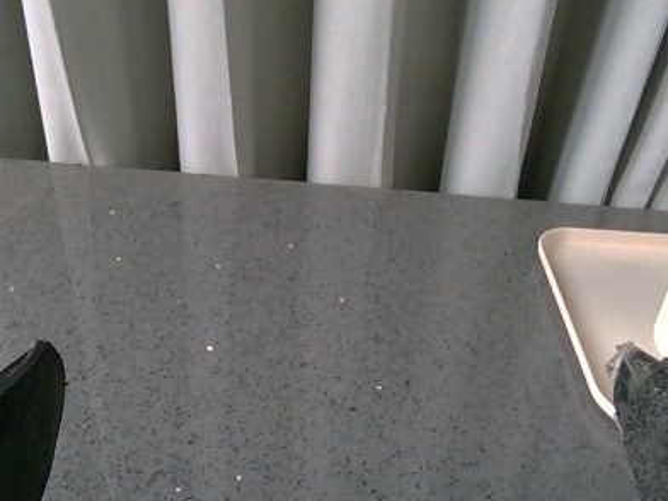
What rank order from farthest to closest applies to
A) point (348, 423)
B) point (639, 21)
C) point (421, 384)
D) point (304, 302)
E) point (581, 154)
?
point (581, 154), point (639, 21), point (304, 302), point (421, 384), point (348, 423)

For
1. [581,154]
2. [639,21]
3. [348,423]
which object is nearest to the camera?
[348,423]

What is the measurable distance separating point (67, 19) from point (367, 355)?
388 millimetres

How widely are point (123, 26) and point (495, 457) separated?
482 millimetres

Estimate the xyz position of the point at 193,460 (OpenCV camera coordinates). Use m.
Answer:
(-0.079, 0.118, 0.381)

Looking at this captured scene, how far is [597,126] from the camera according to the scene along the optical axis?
62.0cm

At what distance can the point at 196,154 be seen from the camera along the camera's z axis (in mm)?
663

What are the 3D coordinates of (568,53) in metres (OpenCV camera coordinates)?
(0.207, -0.175, 0.615)

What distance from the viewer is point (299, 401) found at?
42.7 centimetres

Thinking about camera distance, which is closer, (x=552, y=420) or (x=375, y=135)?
(x=552, y=420)

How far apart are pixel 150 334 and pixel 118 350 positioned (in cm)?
2.5

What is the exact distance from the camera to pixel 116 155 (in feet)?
2.24

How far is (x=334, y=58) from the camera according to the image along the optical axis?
595mm

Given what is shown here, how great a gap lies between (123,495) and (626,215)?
1.674ft

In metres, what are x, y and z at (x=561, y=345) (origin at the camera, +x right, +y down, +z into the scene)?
(0.157, 0.065, 0.492)

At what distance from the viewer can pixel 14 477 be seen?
0.08 metres

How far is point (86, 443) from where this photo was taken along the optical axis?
15.15 inches

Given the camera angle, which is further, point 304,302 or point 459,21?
point 459,21

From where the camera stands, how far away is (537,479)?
394 mm

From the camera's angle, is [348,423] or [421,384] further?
[421,384]

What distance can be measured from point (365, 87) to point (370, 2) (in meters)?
0.08

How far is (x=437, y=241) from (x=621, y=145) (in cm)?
19.2

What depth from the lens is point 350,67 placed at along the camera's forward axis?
597 millimetres
